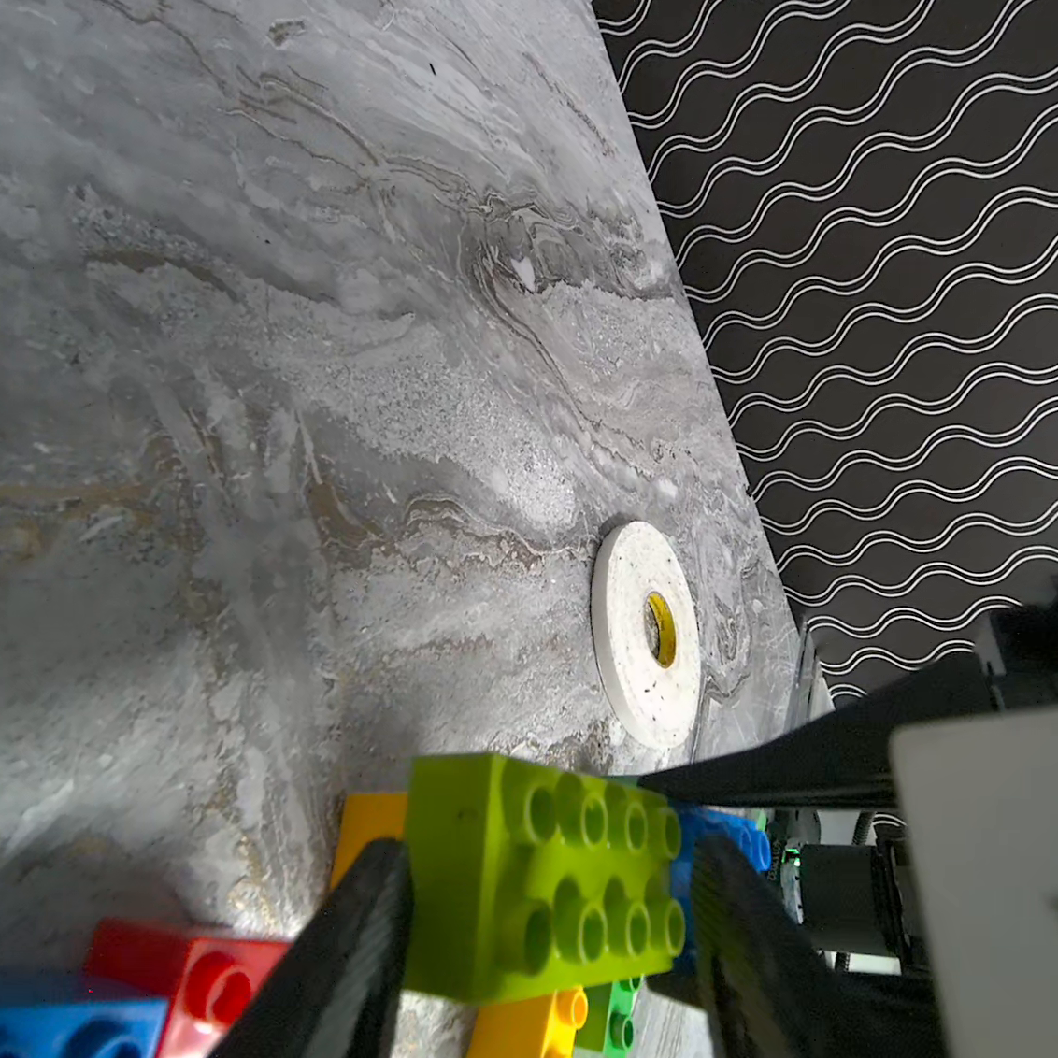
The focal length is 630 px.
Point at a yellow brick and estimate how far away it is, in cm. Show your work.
Pixel: (524, 1034)
Opposite edges: (476, 1023), (572, 1051)
Size in pixels = sqrt((572 - 476)^2 + (1051 - 1023)^2) = 100 px
Physical size ≈ 3.2 cm
Depth = focal length * physical size / size in pixels = 630 * 3.2 / 100 = 20.2 cm
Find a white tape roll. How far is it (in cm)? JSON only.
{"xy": [642, 609], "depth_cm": 35.6}
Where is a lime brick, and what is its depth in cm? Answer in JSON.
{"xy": [543, 850], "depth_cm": 10.4}
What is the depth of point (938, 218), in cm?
53.2
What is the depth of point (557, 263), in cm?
38.2
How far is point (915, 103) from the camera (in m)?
0.51
